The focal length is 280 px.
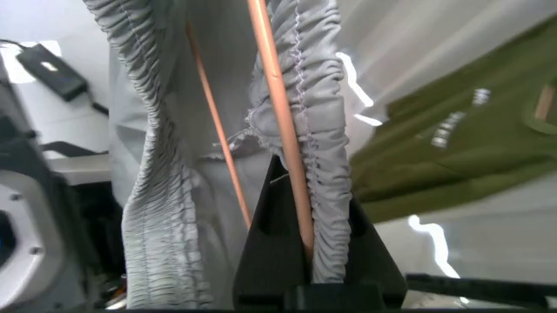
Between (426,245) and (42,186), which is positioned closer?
(42,186)

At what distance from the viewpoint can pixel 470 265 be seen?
1291 mm

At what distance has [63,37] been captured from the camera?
3.353 feet

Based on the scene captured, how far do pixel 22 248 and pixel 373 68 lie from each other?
1438 mm

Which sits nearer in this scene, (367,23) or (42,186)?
(42,186)

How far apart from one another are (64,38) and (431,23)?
1.40 meters

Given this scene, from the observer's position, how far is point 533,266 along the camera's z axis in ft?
3.47

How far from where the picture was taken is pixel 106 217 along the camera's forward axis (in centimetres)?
76.1

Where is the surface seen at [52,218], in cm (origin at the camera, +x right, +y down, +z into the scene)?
(-24.8, 7.0, 30.6)

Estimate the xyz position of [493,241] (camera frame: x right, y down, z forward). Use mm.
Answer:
(916, 362, 1162)

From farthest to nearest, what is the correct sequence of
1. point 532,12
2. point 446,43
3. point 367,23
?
point 367,23 → point 446,43 → point 532,12

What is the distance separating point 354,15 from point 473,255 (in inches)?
49.43

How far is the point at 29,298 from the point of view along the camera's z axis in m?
0.28

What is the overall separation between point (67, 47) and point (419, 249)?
1.75 meters

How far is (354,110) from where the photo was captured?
1.46 metres

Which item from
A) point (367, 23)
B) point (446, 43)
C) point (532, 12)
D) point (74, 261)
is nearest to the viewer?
point (74, 261)

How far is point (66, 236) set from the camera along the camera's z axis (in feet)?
1.02

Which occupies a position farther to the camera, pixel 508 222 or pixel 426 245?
pixel 426 245

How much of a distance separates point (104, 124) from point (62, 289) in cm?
84.7

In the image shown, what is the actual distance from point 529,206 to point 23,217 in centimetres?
137.8

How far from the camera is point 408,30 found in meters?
1.18

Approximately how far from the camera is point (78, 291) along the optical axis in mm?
294

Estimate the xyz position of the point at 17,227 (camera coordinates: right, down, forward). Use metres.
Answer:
(-0.265, 0.074, 0.283)
